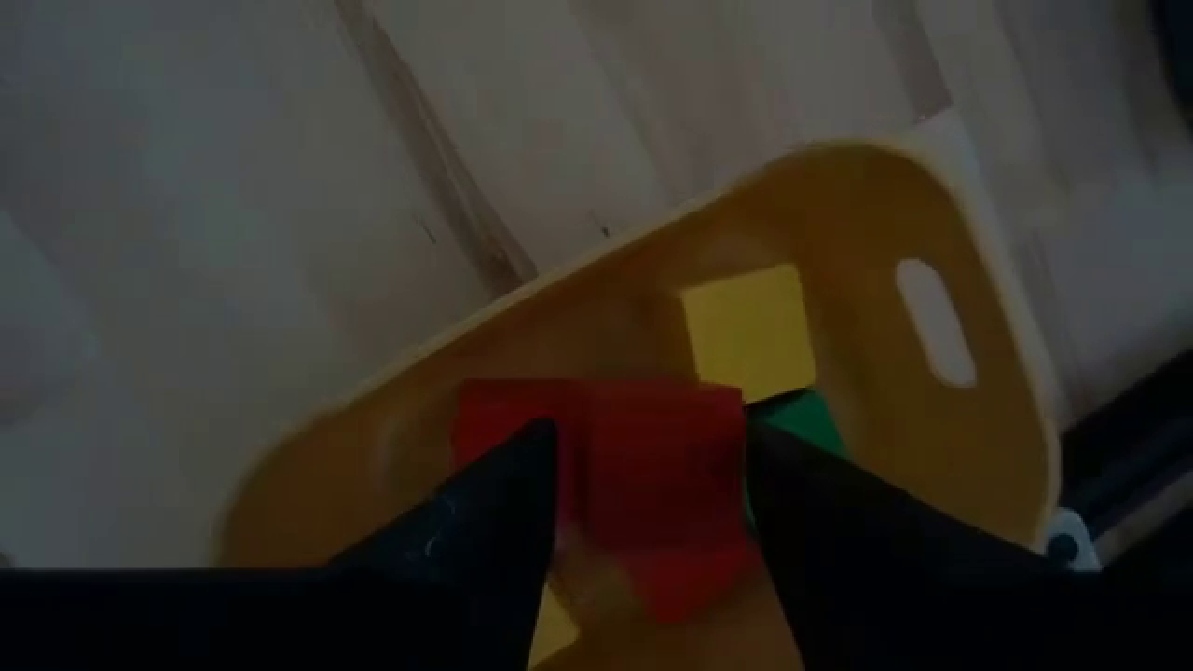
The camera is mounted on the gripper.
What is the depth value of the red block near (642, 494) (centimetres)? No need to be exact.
Estimated at 10 cm.

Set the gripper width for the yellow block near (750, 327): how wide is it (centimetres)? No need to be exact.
3 cm wide.

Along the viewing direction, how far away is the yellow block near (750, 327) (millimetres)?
It's 139 mm away.

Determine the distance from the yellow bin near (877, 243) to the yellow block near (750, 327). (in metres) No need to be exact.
~0.03 m

